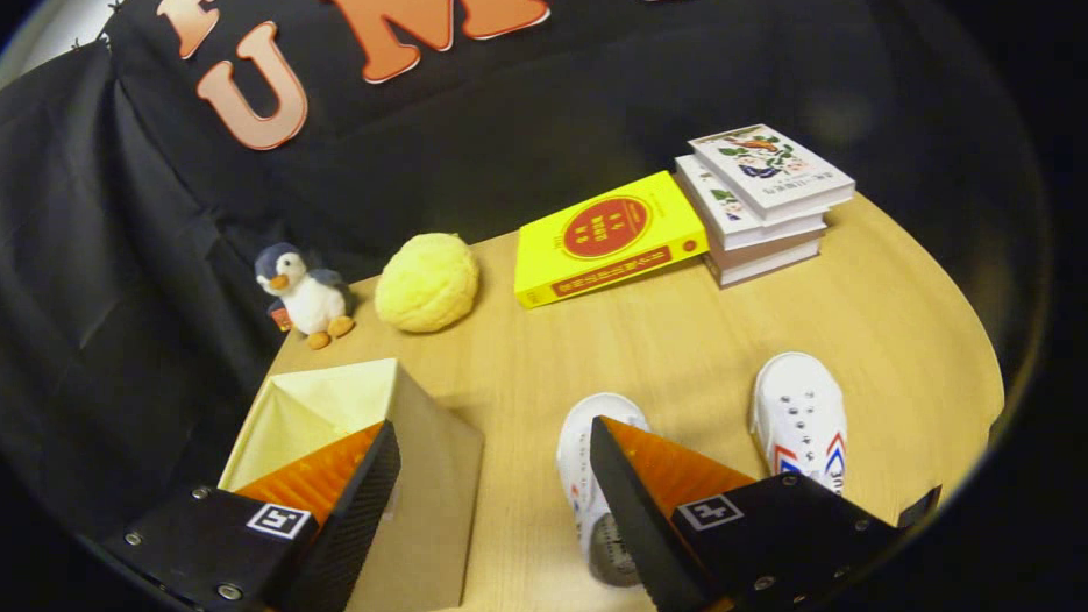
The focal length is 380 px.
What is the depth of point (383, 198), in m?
0.807
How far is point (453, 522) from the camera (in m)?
0.261
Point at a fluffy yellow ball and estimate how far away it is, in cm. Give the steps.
Pixel: (427, 282)
Edges: (377, 283), (480, 283)
Size in the image = 480 - 377 = 103 px
Actual size ≈ 14.6 cm
Depth = focal length * actual size / size in the image = 380 * 14.6 / 103 = 53.9 cm
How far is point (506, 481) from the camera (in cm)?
32.4
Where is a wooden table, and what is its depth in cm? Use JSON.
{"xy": [663, 349], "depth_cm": 38.0}
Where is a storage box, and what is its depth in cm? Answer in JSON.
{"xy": [425, 497], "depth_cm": 24.6}
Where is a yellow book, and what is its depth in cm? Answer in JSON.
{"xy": [608, 239], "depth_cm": 48.7}
